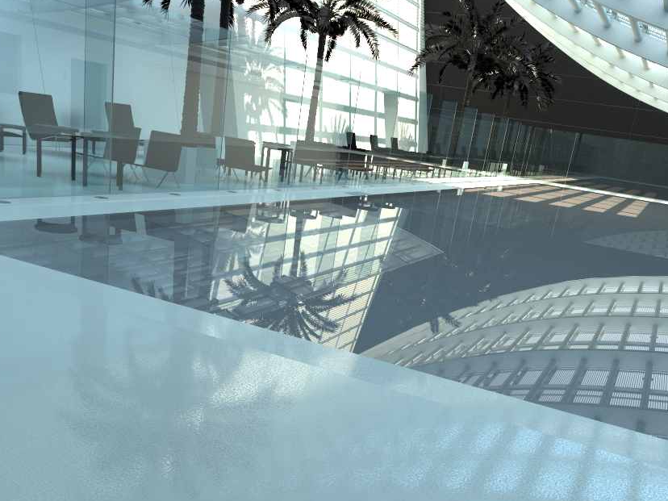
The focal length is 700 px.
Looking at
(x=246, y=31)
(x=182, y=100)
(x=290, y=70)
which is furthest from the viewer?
(x=246, y=31)

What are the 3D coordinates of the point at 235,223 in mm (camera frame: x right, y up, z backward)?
(-1375, 366, -10001)

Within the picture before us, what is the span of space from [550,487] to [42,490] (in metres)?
2.21

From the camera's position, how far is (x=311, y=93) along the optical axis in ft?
51.9

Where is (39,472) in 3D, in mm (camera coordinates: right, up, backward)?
(-1162, -861, -2642)

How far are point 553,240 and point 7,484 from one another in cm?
1212

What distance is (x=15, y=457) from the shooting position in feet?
8.95

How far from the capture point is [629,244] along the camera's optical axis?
47.8ft

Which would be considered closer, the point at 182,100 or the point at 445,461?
the point at 445,461

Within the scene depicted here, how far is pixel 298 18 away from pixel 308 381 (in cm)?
2658

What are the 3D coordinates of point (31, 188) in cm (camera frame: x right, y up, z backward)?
(-391, 78, -934)

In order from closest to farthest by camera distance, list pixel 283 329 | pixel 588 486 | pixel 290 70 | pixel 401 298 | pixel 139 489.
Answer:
pixel 139 489
pixel 588 486
pixel 283 329
pixel 401 298
pixel 290 70

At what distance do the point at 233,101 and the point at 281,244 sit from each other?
517 cm

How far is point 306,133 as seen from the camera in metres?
16.0

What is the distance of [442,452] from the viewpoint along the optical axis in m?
3.36

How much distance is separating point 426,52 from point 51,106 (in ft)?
77.3

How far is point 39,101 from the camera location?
930 cm

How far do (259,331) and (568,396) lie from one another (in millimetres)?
2187

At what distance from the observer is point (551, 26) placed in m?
28.0

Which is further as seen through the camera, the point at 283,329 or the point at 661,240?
the point at 661,240

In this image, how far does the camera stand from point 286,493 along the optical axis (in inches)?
108

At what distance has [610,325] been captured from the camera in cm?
694

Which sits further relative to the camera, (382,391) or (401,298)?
(401,298)
